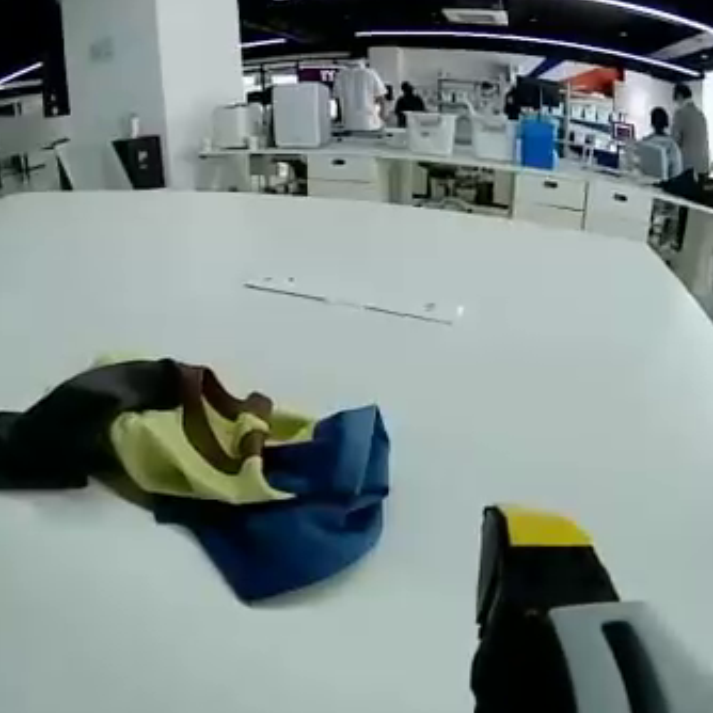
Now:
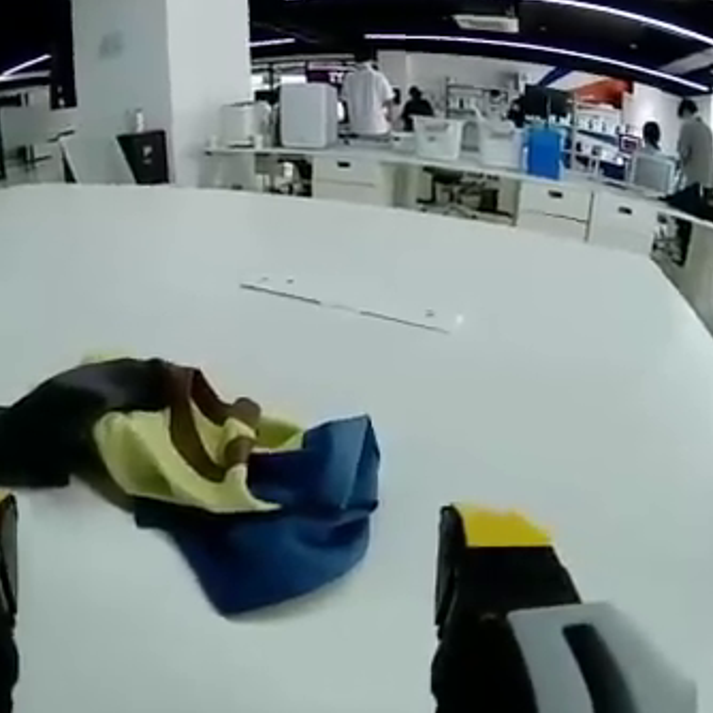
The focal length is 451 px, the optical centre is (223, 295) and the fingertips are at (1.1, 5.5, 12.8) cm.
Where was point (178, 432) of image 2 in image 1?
[192, 429]
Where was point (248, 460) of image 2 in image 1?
[262, 452]
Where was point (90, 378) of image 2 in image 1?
[104, 380]
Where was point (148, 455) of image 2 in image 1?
[165, 453]
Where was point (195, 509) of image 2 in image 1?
[214, 502]
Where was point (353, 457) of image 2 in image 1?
[364, 445]
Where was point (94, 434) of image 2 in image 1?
[111, 434]
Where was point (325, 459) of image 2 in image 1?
[337, 448]
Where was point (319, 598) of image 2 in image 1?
[337, 582]
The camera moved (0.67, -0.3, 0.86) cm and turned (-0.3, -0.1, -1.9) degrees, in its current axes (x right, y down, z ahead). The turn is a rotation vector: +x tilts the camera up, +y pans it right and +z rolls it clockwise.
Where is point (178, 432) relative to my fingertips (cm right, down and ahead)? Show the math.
Match in image 1: (192, 429)
Lens distortion: too large to triangulate
Depth by eye ≈ 29.9 cm
Right of the camera ≈ -3.1 cm
Down from the camera ≈ 9.4 cm
Offset = (right, down, depth) - fingertips = (-3.1, 9.4, 29.9) - (1.1, 5.5, 12.8) = (-4.2, 3.9, 17.1) cm
Between the fingers? no
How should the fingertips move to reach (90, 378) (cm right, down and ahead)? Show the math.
Match in image 1: (104, 380)
Lens distortion: too large to triangulate
Depth by eye ≈ 31.1 cm
Right of the camera ≈ -9.5 cm
Down from the camera ≈ 6.0 cm
Offset = (right, down, depth) - fingertips = (-9.5, 6.0, 31.1) - (1.1, 5.5, 12.8) = (-10.6, 0.5, 18.3) cm
Between the fingers? no
